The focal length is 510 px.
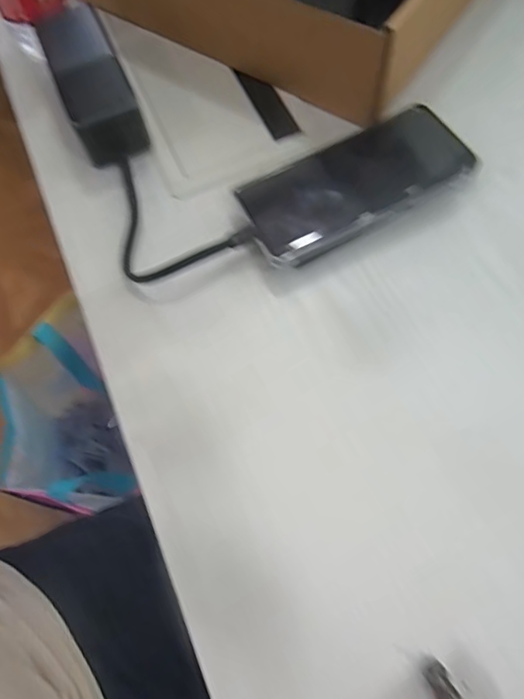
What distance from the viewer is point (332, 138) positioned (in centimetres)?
38.4

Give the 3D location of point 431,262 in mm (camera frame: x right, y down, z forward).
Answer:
(123, -63, 371)

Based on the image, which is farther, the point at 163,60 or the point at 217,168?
the point at 163,60

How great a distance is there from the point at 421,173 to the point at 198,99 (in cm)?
20.4

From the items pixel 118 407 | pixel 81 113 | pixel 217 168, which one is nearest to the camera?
pixel 118 407

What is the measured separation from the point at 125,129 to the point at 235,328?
17.7 cm

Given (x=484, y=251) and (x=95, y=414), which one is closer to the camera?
(x=484, y=251)

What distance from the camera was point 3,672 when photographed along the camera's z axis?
33.1cm

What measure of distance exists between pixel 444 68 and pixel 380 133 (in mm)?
103

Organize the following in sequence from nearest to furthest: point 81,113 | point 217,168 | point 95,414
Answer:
point 81,113 → point 217,168 → point 95,414

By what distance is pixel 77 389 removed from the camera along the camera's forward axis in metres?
0.973

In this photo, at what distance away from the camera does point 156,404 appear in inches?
13.18

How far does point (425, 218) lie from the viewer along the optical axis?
371 millimetres

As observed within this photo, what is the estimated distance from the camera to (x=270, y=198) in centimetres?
37.0

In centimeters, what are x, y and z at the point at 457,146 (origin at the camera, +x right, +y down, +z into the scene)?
(15.0, -15.5, 39.2)

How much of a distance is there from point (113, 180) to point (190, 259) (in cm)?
11.2

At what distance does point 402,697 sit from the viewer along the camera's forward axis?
27.0cm

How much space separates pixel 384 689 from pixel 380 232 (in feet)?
0.926

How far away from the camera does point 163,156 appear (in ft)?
1.351

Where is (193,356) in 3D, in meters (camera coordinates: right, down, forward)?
(-0.047, 0.005, 0.349)

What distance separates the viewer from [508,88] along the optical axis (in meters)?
0.422

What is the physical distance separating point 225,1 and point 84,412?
0.768 meters

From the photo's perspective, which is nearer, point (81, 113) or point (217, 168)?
point (81, 113)
